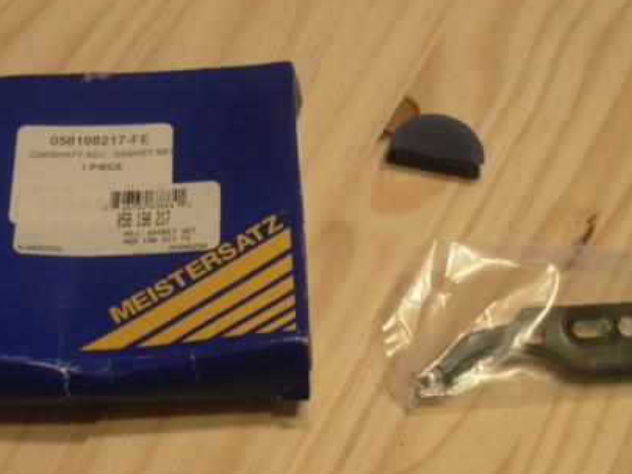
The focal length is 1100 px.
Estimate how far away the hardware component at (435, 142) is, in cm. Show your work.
Edges: (389, 137), (485, 156)
True size ≈ 3.6 cm
Apparent size = √((485 − 389)² + (156 − 137)²) = 98 px
Depth = focal length × true size ÷ apparent size = 1100 × 3.6 ÷ 98 = 40.4 cm
